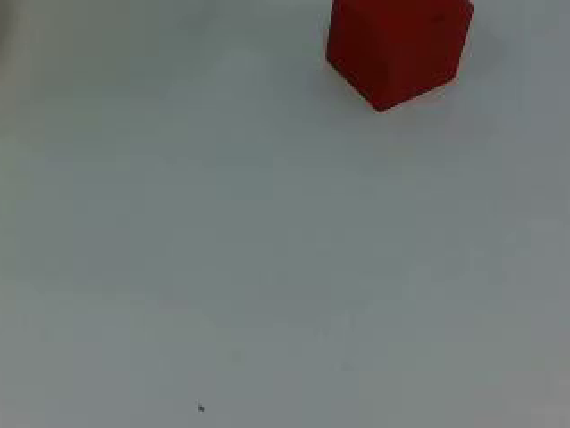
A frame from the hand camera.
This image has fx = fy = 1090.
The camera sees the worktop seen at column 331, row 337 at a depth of 47.6 cm.
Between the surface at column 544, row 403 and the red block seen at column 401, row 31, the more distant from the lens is the red block seen at column 401, row 31.
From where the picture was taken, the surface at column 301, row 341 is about 47.3 cm away.
